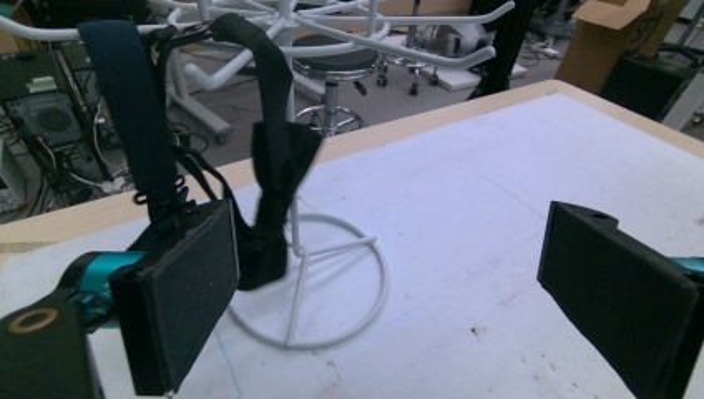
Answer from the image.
* **strap (x, y):** 279,167
